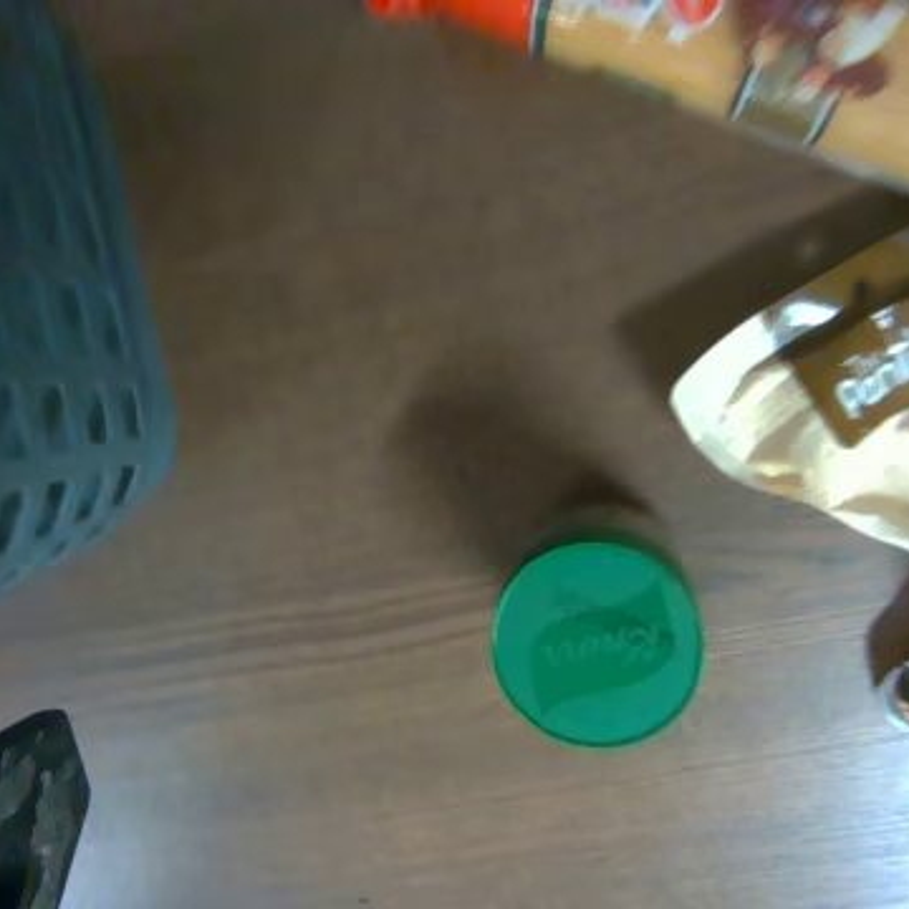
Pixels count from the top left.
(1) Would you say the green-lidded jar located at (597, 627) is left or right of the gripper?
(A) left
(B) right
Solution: B
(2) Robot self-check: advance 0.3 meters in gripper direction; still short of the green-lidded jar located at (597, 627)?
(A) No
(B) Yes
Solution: A
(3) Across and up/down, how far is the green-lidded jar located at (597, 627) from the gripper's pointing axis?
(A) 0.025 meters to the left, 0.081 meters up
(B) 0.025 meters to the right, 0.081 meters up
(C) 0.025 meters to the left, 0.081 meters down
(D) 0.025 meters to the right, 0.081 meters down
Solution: D
